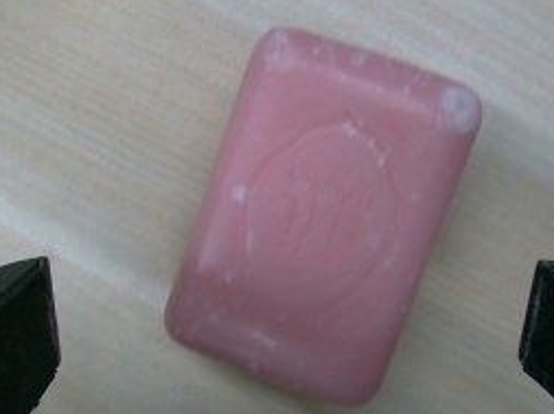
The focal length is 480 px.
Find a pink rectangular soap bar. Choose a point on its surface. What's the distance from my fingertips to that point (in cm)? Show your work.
Where the fingertips would meet: pixel (282, 270), depth ≈ 11.2 cm
Pink rectangular soap bar: pixel (353, 130), depth ≈ 10.0 cm
Ahead = object depth - fingertip depth = 10.0 - 11.2 = -1.2 cm
Right of the fingertips ≈ 1.4 cm
Down from the fingertips ≈ -3.0 cm
Distance = √(ahead² + right² + down²) = √((-1.2)² + 1.4² + (-3.0)²) = 3.5 cm
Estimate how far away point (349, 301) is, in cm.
10.2
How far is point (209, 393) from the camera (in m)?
0.136
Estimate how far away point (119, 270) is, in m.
0.135
